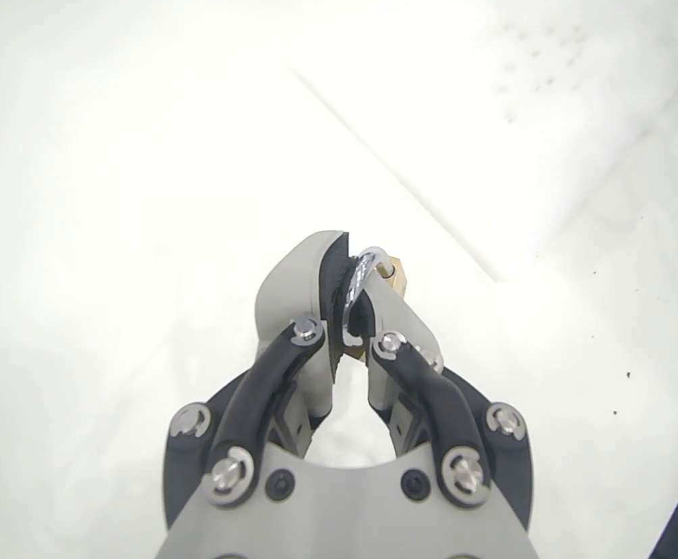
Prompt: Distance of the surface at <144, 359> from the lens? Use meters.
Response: about 0.174 meters

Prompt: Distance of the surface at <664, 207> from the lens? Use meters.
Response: about 0.215 meters

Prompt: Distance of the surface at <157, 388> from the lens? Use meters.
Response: about 0.173 meters

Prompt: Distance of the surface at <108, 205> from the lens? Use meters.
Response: about 0.182 meters

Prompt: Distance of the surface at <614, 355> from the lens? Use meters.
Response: about 0.197 meters

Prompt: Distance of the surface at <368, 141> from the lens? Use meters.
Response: about 0.200 meters

